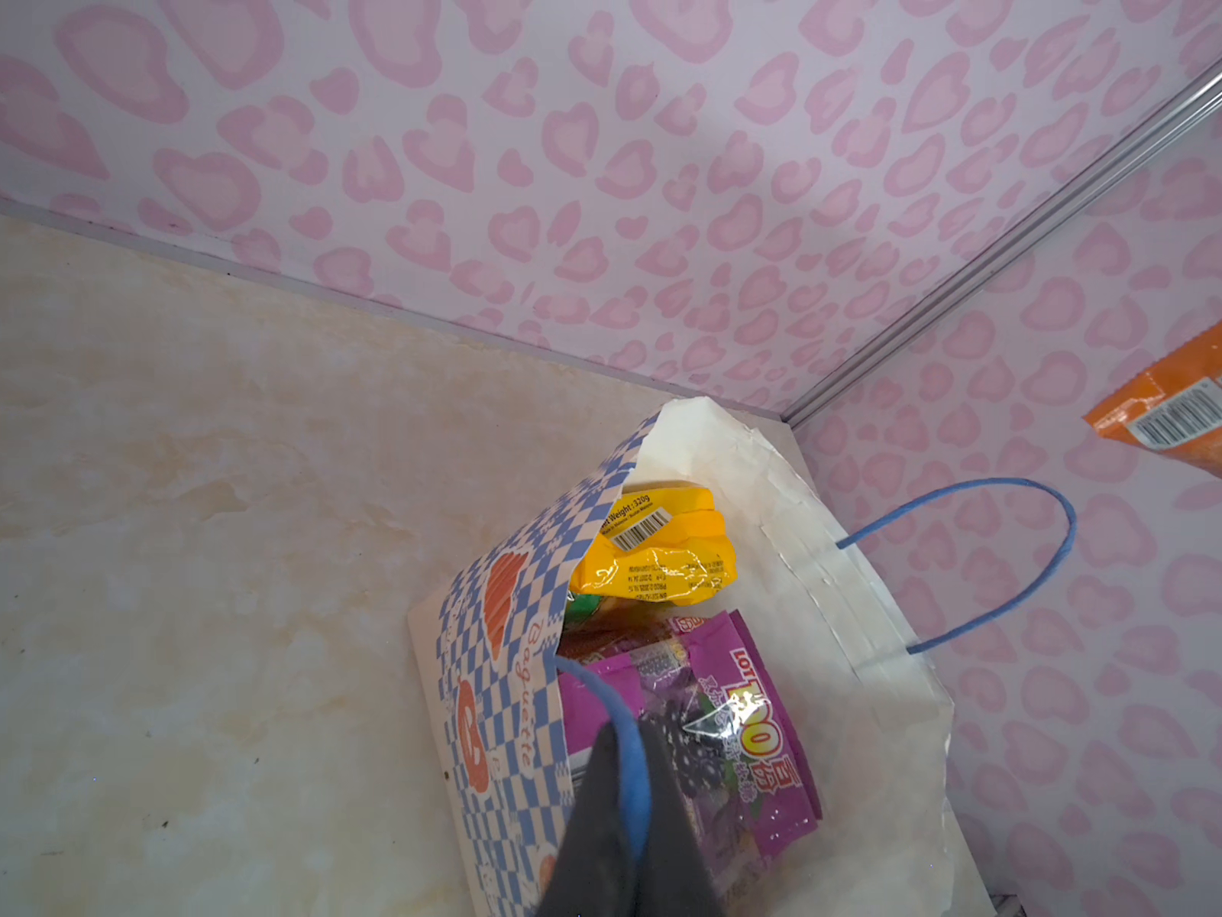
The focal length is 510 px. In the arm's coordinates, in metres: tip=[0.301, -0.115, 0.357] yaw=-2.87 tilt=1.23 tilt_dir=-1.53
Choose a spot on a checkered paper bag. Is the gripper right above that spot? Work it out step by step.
Checkered paper bag: pixel (864, 698)
Spot straight below the gripper: (301, 871)
Offset right in the picture: about 0.263 m
Offset up in the picture: about 0.077 m
Picture right, in the arm's axes = (cos(yaw), sin(yaw)) = (cos(-2.87), sin(-2.87)) = (-0.963, -0.268)
Picture up, in the arm's axes = (-sin(yaw), cos(yaw)) = (0.268, -0.963)
Move = offset right * picture right + offset up * picture up = 0.263 * (-0.963, -0.268) + 0.077 * (0.268, -0.963) = (-0.233, -0.145) m
Target = tip + move = (0.301, -0.115) + (-0.233, -0.145) = (0.068, -0.260) m
Length of the move = sqrt((-0.233)^2 + (-0.145)^2) = 0.274 m
Lined up (within 0.02 m)? 0.274 >= 0.02, so no
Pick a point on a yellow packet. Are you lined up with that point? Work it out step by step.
Yellow packet: pixel (661, 555)
Spot straight below the gripper: (301, 871)
Offset right in the picture: about 0.124 m
Offset up in the picture: about 0.144 m
Picture right, in the arm's axes = (cos(yaw), sin(yaw)) = (cos(-2.87), sin(-2.87)) = (-0.963, -0.268)
Picture up, in the arm's axes = (-sin(yaw), cos(yaw)) = (0.268, -0.963)
Move = offset right * picture right + offset up * picture up = 0.124 * (-0.963, -0.268) + 0.144 * (0.268, -0.963) = (-0.081, -0.172) m
Target = tip + move = (0.301, -0.115) + (-0.081, -0.172) = (0.220, -0.287) m
Length of the move = sqrt((-0.081)^2 + (-0.172)^2) = 0.190 m
Lined up (within 0.02 m)? 0.190 >= 0.02, so no
